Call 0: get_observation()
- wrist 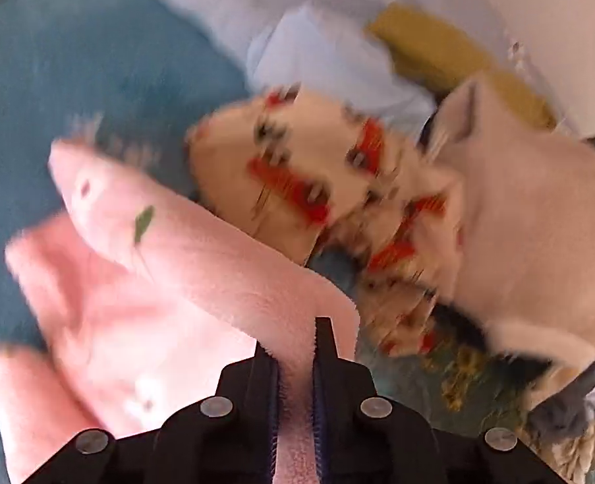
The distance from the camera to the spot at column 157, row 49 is 37.8 centimetres.
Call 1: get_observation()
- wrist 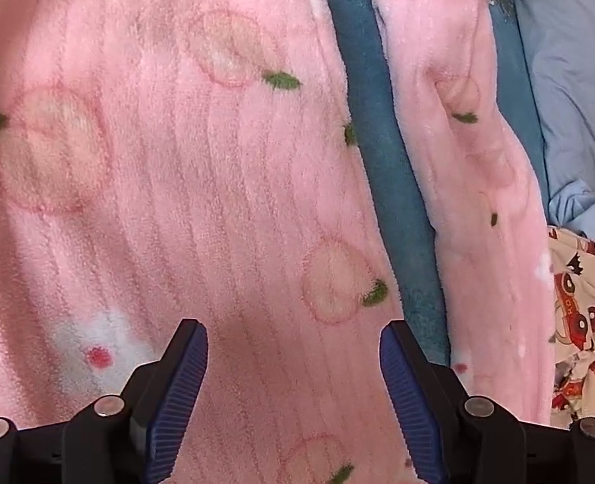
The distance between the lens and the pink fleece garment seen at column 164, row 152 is 12.9 centimetres.
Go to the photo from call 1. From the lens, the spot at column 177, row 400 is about 8.7 centimetres away.
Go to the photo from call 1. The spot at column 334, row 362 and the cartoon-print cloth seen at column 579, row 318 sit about 34.5 centimetres from each other.
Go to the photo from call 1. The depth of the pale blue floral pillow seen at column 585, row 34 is 40.3 centimetres.
